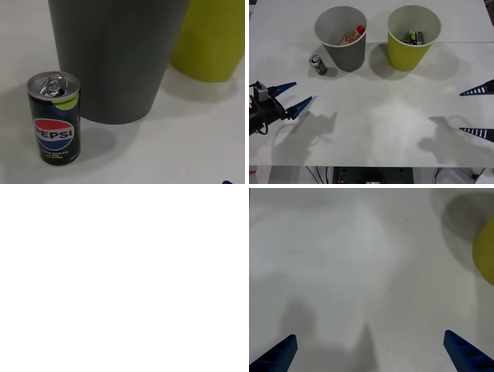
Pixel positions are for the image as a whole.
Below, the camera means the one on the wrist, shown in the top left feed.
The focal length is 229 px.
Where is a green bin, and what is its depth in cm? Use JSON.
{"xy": [224, 19], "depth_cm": 40.8}
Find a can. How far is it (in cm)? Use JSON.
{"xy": [55, 118], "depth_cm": 23.0}
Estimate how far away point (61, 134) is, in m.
0.246
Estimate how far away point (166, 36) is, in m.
0.276
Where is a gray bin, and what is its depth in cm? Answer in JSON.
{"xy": [121, 25], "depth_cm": 24.4}
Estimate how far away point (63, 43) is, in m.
0.286
